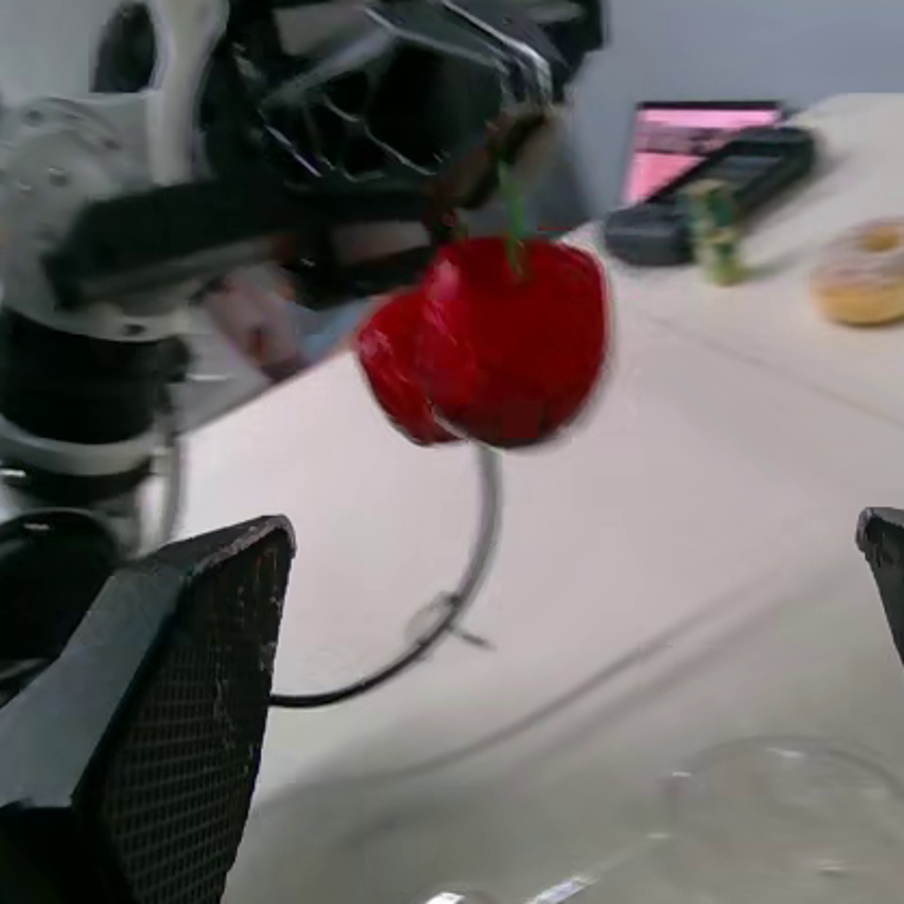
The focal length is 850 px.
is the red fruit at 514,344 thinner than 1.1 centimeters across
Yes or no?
No.
